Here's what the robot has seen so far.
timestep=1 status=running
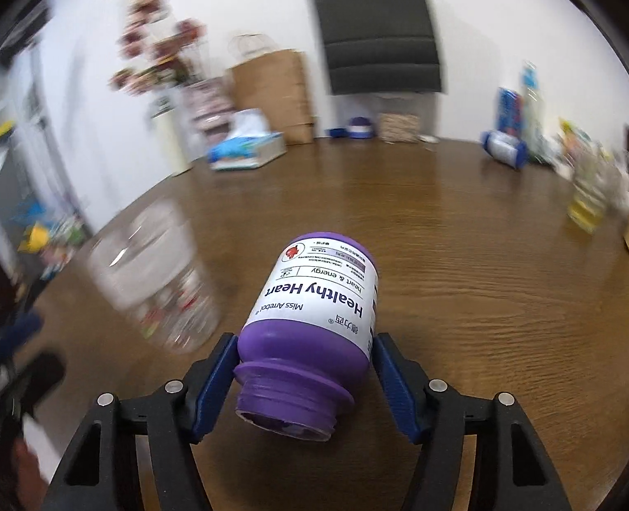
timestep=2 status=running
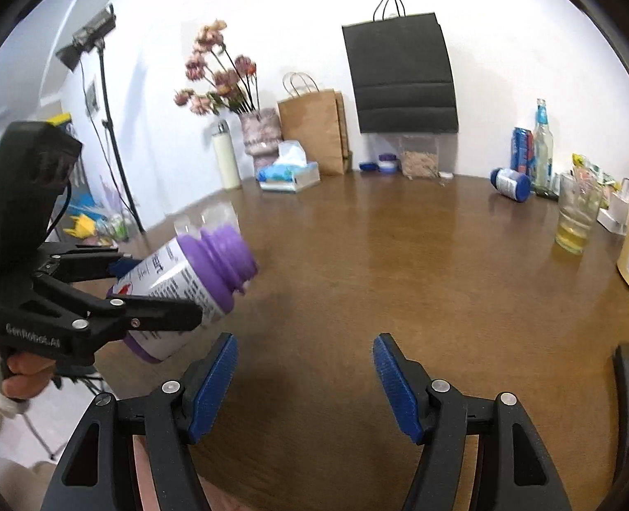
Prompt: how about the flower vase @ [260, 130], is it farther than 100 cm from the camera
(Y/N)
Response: N

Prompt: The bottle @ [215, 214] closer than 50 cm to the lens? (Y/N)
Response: Y

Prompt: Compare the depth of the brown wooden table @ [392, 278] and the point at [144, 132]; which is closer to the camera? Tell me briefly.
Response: It looks like the brown wooden table @ [392, 278] is nearer.

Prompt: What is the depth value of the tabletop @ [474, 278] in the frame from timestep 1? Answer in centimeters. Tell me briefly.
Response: About 17.7 cm from the camera.

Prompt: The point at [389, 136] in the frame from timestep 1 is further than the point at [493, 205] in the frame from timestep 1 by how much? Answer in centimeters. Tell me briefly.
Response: 24.9 cm, approximately.

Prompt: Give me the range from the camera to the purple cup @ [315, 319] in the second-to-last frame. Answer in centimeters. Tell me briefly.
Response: That's 9.6 cm.

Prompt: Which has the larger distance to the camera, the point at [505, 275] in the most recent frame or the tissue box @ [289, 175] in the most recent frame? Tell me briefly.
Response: the tissue box @ [289, 175] in the most recent frame

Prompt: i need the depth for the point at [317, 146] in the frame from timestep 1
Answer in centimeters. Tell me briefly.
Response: 54.9 cm, roughly.

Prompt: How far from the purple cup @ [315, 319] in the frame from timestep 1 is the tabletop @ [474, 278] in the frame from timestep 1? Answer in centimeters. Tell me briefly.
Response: approx 15.4 cm

